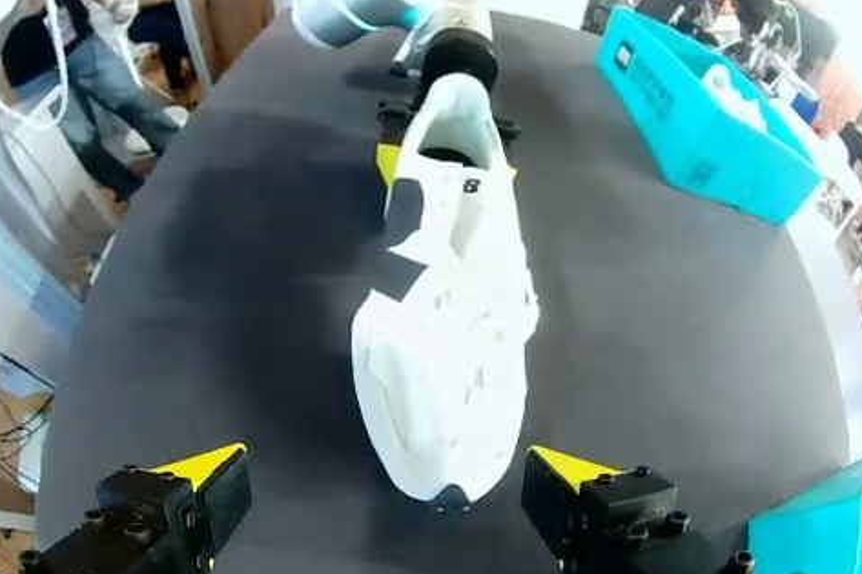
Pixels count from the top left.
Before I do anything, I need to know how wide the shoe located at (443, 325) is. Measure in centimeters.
around 10 cm
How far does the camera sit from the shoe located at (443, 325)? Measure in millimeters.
around 202 mm
